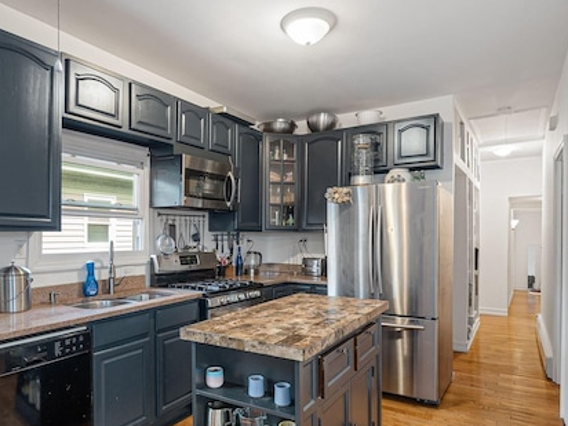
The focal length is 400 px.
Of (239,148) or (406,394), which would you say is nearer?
(406,394)

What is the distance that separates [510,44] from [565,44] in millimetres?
410

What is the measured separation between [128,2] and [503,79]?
3266mm

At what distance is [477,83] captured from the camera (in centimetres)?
400

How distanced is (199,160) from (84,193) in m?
1.00

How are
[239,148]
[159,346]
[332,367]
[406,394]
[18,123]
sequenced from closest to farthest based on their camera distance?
[332,367], [18,123], [159,346], [406,394], [239,148]

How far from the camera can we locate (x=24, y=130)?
2249 millimetres

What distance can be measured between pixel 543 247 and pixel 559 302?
2.53 meters

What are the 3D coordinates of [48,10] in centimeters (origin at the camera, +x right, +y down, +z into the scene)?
(-152, -130, 258)

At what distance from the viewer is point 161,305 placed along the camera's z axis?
2.72 meters

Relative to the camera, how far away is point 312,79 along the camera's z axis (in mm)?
3825

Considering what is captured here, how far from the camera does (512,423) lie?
9.93 feet

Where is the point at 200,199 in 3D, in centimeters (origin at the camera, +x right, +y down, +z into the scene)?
(-75, -12, 357)

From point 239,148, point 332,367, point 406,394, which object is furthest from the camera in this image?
point 239,148

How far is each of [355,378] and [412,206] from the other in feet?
5.60

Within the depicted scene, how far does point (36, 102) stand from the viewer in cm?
232

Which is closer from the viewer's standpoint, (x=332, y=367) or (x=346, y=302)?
(x=332, y=367)

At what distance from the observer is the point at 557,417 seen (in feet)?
10.4

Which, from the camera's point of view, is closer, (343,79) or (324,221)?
(343,79)

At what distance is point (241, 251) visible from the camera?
471 centimetres

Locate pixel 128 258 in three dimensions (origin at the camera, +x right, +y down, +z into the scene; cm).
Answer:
(-131, 39, 329)

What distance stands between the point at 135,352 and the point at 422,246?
235 centimetres

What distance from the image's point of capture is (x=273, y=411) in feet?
5.36
